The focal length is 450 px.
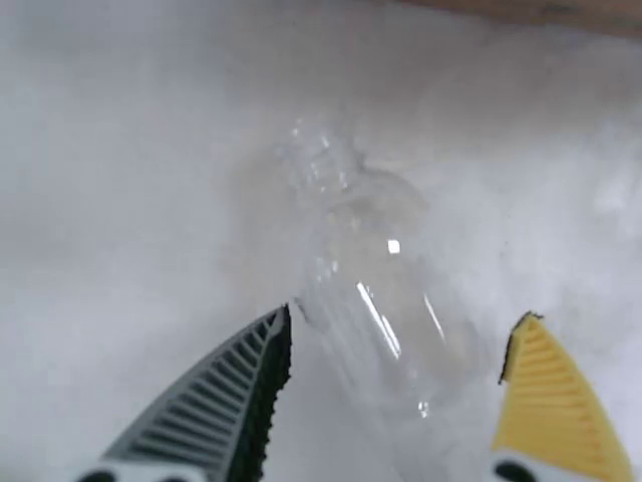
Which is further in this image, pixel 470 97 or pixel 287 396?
pixel 287 396

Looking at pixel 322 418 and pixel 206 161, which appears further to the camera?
pixel 322 418

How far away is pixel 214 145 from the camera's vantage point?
0.13 metres

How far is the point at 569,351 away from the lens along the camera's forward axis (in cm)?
15.8

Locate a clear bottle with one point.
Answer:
[386, 302]

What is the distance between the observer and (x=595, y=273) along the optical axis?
14.9 centimetres

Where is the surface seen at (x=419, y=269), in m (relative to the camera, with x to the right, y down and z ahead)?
(0.031, 0.009, 0.145)

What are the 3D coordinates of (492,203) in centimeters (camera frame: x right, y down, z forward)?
(5.2, -1.2, 13.9)

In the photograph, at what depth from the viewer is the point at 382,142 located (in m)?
0.13

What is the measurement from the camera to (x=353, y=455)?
0.546ft

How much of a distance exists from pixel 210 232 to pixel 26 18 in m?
0.07

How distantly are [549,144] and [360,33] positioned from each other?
0.210ft

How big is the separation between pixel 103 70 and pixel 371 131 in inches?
2.93

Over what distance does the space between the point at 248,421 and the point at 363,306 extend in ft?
0.22

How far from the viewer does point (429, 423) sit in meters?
0.16

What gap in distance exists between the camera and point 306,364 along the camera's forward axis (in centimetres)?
15.3

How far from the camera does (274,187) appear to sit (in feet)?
0.44
